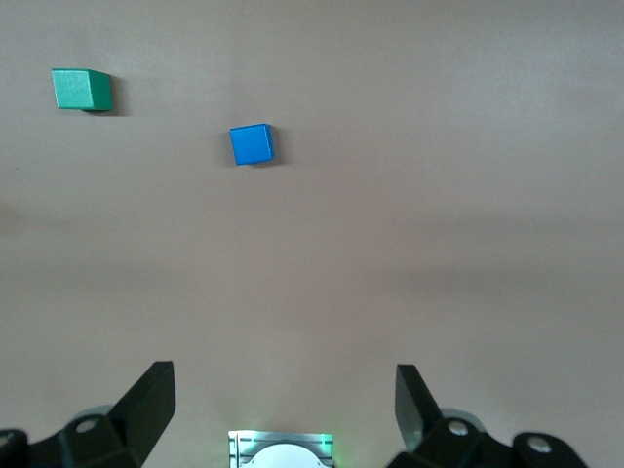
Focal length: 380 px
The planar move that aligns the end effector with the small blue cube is 6.8 centimeters left and 14.0 centimeters up.
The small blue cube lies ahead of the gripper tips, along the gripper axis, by 36.8 centimeters.
